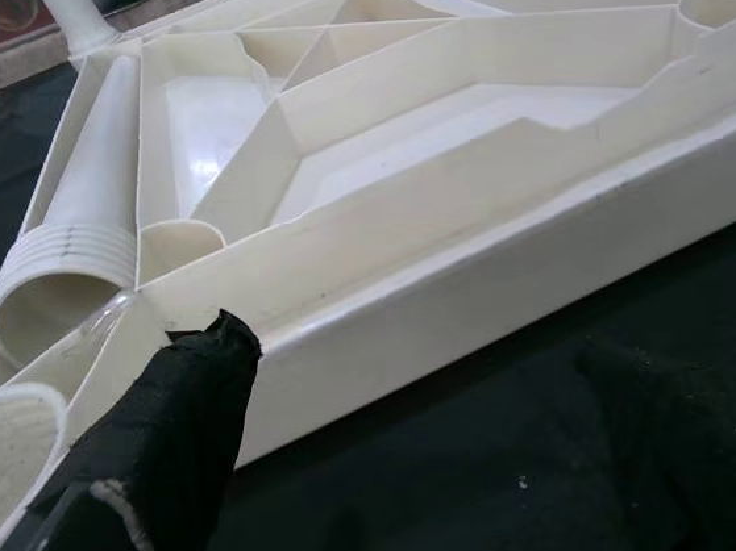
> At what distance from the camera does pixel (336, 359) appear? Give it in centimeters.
13.5
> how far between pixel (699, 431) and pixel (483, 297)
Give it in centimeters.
7.7
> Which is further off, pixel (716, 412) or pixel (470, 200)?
pixel (470, 200)
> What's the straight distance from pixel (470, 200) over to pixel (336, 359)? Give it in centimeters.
5.3
